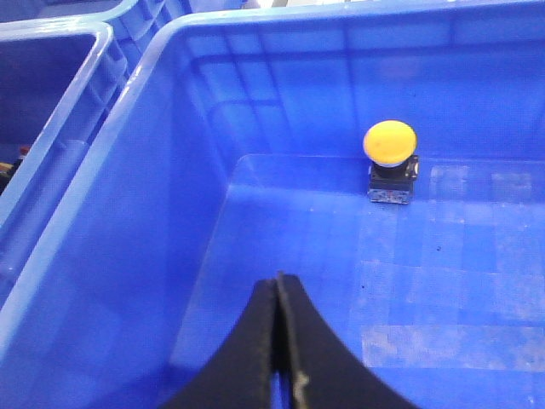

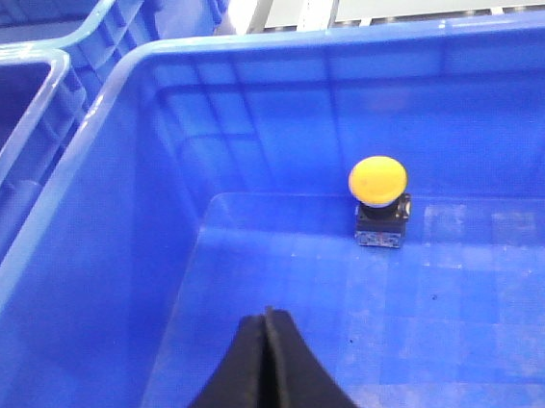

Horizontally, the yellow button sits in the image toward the right.
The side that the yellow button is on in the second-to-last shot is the right.
